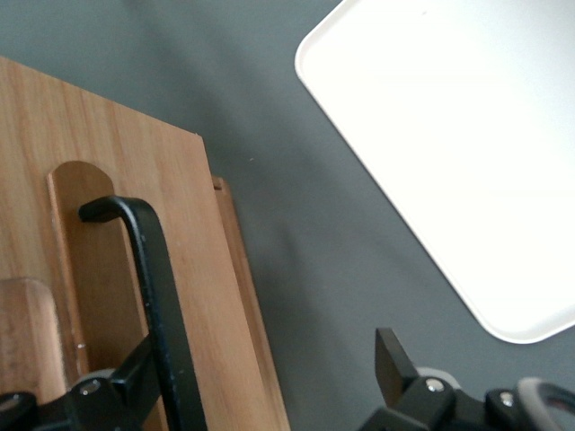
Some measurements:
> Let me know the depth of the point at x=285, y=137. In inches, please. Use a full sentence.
From the lens, the point at x=285, y=137 is about 16.2 inches away.
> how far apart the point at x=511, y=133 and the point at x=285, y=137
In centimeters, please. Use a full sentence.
The direct distance between the point at x=511, y=133 and the point at x=285, y=137 works out to 23.2 centimeters.
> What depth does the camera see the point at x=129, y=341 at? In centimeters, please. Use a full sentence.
The point at x=129, y=341 lies at roughly 15.8 centimeters from the camera.
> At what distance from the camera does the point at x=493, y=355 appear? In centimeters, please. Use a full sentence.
From where the picture was taken, the point at x=493, y=355 is about 32.7 centimeters away.
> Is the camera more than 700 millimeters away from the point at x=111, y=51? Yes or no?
No
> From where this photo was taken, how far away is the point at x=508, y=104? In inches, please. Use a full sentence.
The camera sees the point at x=508, y=104 at a depth of 12.6 inches.
